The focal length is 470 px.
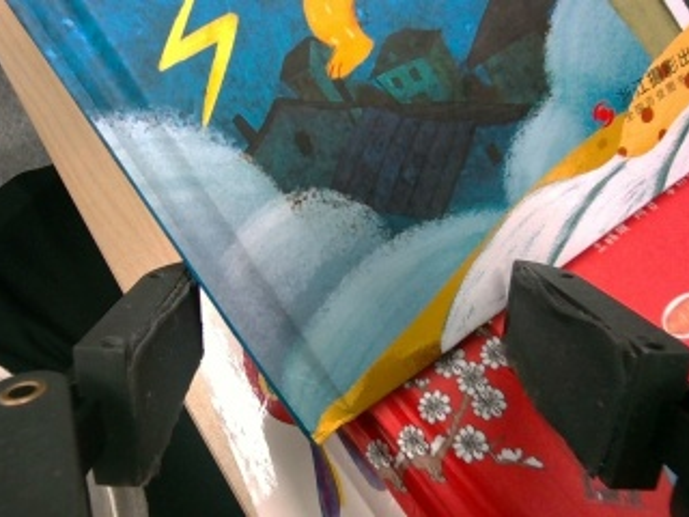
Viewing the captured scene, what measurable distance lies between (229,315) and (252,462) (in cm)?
5.9

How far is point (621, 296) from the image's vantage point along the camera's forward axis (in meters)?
0.110

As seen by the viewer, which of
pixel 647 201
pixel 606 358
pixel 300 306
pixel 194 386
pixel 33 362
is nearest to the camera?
pixel 606 358

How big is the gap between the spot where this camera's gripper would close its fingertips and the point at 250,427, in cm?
5.0

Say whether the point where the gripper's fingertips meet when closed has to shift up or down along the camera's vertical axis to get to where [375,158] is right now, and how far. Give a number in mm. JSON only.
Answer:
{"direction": "up", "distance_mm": 26}

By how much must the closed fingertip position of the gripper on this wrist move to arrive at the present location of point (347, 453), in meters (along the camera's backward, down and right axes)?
(-0.005, 0.042, 0.000)

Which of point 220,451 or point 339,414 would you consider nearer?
point 339,414

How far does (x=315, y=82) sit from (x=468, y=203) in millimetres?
38

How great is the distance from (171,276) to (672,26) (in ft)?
0.388

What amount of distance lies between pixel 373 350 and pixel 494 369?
32 millimetres

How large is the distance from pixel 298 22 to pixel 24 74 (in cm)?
20.9

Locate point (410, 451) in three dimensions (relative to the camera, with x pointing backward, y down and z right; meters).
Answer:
(-0.100, 0.041, 0.014)

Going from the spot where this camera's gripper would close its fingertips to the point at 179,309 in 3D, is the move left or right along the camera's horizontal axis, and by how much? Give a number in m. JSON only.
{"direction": "left", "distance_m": 0.028}

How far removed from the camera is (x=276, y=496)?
0.389 ft

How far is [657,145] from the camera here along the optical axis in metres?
0.109

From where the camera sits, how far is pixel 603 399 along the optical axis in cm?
6.6

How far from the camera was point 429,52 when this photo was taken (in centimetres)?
9.5

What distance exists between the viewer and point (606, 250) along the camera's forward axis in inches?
4.42

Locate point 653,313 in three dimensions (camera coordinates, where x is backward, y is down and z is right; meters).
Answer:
(-0.107, 0.012, 0.067)

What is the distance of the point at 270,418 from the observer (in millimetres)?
128

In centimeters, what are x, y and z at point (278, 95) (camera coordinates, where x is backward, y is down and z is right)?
(-8.7, -3.1, -1.2)

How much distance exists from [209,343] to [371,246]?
7.3 centimetres

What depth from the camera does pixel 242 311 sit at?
0.276 ft

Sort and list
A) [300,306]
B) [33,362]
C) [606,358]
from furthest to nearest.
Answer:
1. [33,362]
2. [300,306]
3. [606,358]

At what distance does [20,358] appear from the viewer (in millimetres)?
207

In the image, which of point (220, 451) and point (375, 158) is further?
point (220, 451)

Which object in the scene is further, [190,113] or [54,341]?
[54,341]
